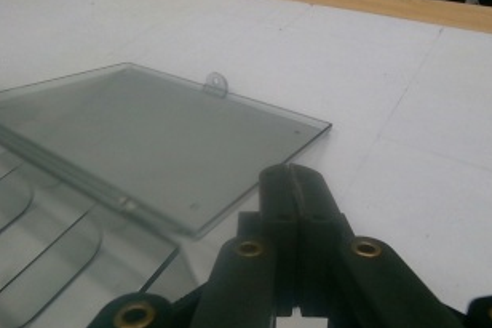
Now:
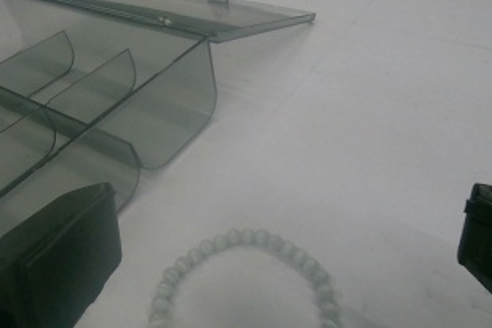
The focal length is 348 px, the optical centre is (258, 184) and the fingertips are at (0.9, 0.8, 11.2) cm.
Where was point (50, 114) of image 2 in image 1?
out of view
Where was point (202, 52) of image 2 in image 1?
[176, 268]
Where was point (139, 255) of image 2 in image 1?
out of view
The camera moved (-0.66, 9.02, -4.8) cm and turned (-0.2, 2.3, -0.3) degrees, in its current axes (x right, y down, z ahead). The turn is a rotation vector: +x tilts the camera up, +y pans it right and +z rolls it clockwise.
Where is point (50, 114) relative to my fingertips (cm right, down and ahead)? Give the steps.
Match in image 1: out of view, so can't triangulate
Depth by eye: about 17.0 cm
Right of the camera: about -10.3 cm
Down from the camera: about -3.5 cm
Offset = (right, down, depth) - fingertips = (-10.3, -3.5, 17.0) - (0.9, 0.8, 11.2) = (-11.2, -4.3, 5.8) cm
Between the fingers? no
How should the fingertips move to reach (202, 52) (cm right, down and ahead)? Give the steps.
Match in image 1: (176, 268)
Lens distortion: small
Corrected for the turn = (176, 268) rotated by (0.2, -2.3, 0.3) degrees = (161, 267)
Disparity in y = 267 - 52 = 215 px
Pixels from centre = 267 - 184 = 83 px
Depth = (focal length * move down - pixels from centre * move ahead) / disparity = (348 * 9.02 - 83 * (-4.8)) / 215 = (3138.96 - (-398.4)) / 215 = 3537.36 / 215 = 16.5 cm
Right of the camera = (x - centre x) * depth / focal length = (202 - 258) * 16.5 / 348 = -2.7 cm
Down from the camera = (y - centre y) * depth / focal length = (52 - 184) * 16.5 / 348 = -6.3 cm
Offset = (right, down, depth) - fingertips = (-2.7, -6.3, 16.5) - (0.9, 0.8, 11.2) = (-3.6, -7.1, 5.3) cm
Between the fingers? no
